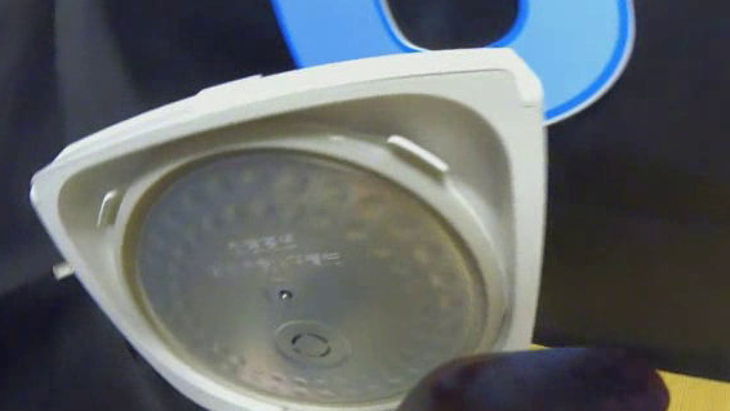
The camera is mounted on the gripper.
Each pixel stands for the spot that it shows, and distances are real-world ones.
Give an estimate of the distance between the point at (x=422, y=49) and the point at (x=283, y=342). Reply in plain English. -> 232 mm or so.
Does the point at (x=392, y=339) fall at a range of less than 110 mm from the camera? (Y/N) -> N
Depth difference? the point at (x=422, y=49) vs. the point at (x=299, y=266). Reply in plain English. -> 102 mm behind.
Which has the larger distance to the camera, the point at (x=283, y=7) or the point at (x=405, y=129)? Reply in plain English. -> It would be the point at (x=283, y=7).
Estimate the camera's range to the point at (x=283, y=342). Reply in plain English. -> That's 201 mm.
